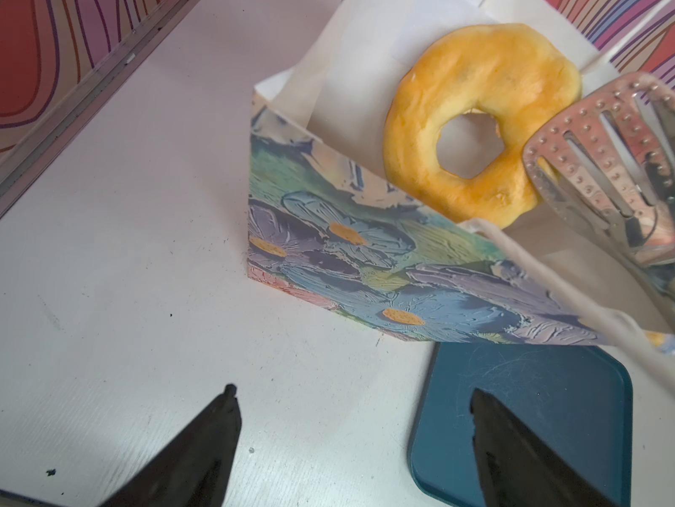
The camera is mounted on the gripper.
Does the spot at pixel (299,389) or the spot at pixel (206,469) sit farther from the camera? The spot at pixel (299,389)
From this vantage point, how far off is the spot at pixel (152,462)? About 70 millimetres
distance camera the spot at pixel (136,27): About 389 millimetres
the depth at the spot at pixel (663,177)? About 110 millimetres
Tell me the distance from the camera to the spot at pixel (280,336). About 316 millimetres
